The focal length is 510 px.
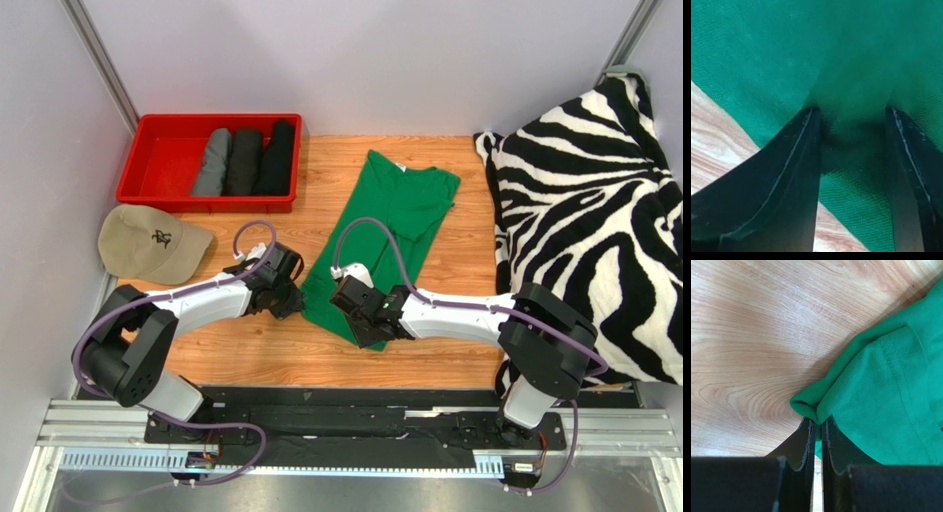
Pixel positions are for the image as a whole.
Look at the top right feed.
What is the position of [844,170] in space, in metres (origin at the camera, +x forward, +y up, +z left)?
(0.157, -0.013, -0.009)

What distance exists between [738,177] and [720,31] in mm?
58

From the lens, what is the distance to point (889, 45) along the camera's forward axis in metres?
0.14

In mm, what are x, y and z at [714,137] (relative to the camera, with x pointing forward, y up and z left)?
(164, -3, 32)

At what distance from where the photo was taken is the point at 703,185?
173 mm

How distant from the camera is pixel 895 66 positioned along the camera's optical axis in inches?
5.52

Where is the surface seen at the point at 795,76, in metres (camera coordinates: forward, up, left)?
(0.145, 0.014, 0.006)

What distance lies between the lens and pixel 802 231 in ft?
0.36

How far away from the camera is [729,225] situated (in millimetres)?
72

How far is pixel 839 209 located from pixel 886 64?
5.1 centimetres

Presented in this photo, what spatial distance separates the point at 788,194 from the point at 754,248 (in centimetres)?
2.7

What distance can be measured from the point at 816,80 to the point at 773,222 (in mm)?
74

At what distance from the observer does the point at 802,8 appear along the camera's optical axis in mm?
135

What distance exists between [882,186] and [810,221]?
0.138 ft

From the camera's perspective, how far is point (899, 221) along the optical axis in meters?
0.12

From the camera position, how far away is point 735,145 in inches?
6.48

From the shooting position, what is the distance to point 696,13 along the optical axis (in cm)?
13.9
